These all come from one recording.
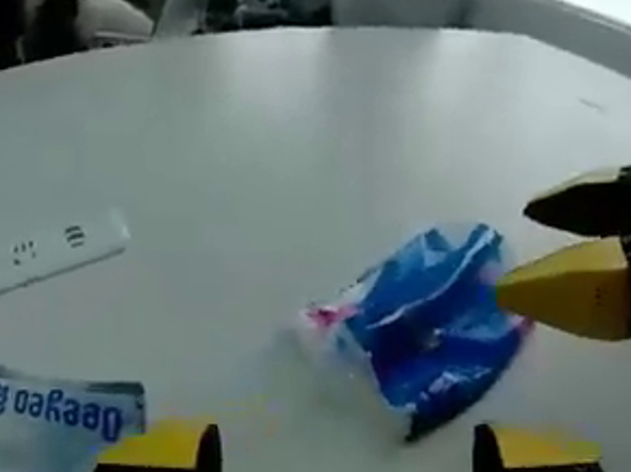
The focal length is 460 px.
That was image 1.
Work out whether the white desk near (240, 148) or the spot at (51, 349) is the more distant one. The white desk near (240, 148).
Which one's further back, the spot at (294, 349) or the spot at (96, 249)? The spot at (96, 249).
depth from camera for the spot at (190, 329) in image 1 About 25.9 centimetres.
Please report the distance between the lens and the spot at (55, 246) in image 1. About 31.0 centimetres.
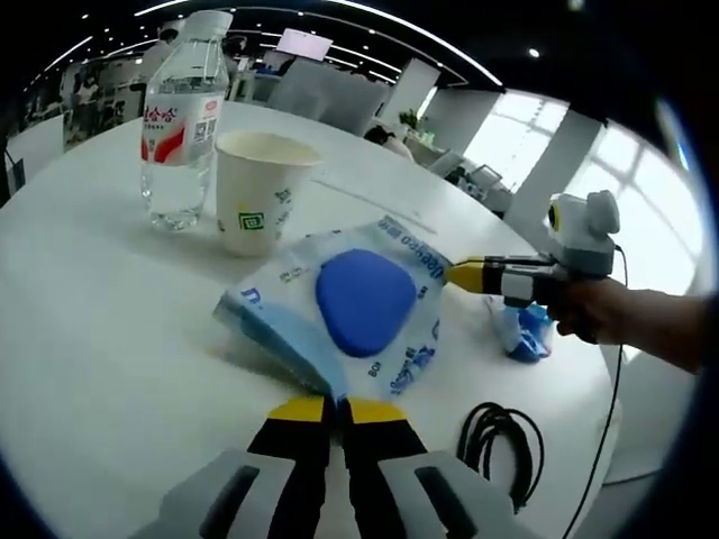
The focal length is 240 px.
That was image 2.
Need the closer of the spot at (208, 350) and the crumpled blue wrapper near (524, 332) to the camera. The spot at (208, 350).
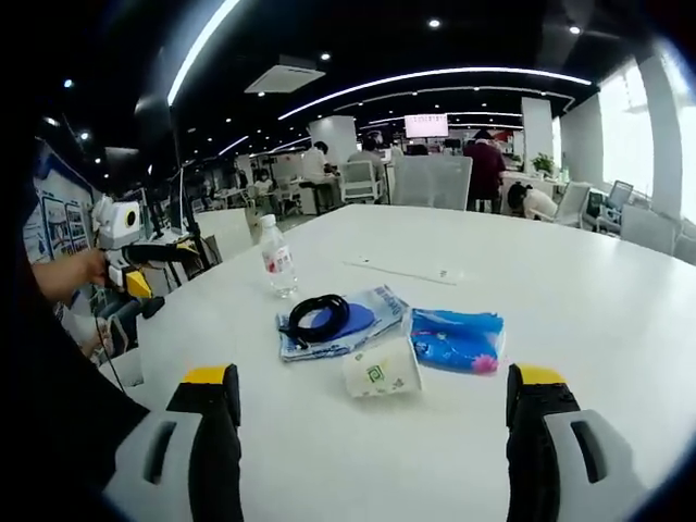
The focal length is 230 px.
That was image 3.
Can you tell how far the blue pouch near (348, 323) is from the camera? About 38.1 centimetres.
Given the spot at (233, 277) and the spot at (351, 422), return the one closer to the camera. The spot at (351, 422).
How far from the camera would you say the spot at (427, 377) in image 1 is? About 21.0 centimetres.
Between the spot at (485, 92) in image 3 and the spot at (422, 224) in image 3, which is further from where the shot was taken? The spot at (485, 92) in image 3.
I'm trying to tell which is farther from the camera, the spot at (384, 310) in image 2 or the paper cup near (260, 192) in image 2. The spot at (384, 310) in image 2.
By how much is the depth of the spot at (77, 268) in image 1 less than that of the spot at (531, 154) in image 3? 353.2 centimetres.
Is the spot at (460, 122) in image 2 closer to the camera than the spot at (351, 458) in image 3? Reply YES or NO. NO.
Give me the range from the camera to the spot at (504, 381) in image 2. About 18.6 centimetres.
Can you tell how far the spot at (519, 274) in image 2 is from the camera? About 17.3 centimetres.
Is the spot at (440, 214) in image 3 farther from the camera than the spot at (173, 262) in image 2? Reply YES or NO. YES.
